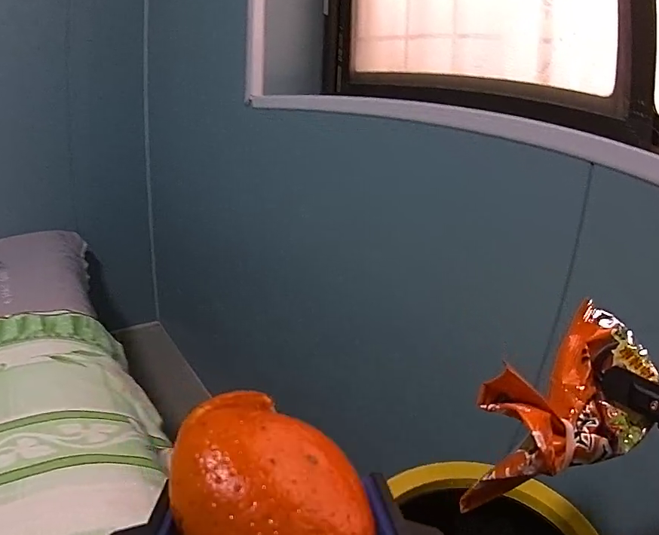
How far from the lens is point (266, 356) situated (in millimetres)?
989

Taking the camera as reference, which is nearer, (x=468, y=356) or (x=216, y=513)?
(x=216, y=513)

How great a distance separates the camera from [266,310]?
954 millimetres

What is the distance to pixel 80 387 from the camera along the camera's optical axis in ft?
1.71

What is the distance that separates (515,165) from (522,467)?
33.4 centimetres

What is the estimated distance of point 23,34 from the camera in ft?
3.76

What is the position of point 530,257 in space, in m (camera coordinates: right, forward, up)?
(0.202, 0.440, 0.019)

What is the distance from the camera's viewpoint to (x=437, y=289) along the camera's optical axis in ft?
1.82

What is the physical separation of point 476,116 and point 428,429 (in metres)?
0.40

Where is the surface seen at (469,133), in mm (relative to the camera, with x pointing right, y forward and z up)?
(153, 481, 152)

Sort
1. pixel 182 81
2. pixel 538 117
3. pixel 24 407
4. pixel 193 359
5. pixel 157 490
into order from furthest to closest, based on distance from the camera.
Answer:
pixel 193 359 → pixel 182 81 → pixel 538 117 → pixel 24 407 → pixel 157 490

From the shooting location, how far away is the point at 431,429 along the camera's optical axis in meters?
0.58

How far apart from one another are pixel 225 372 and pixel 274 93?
749 mm

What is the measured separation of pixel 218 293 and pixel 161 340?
595 mm

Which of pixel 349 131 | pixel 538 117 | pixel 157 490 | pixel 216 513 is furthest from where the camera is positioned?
pixel 349 131

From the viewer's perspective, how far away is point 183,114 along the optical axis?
1.20m

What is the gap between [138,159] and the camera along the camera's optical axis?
152.6cm

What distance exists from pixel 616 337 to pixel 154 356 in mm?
1543

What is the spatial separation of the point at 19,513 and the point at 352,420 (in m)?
0.54

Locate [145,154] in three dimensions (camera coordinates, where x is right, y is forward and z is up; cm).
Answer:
(-63.2, 153.4, 42.7)

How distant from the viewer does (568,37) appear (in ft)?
1.71

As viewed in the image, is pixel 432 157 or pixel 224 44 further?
pixel 224 44

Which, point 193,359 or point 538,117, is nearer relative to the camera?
point 538,117
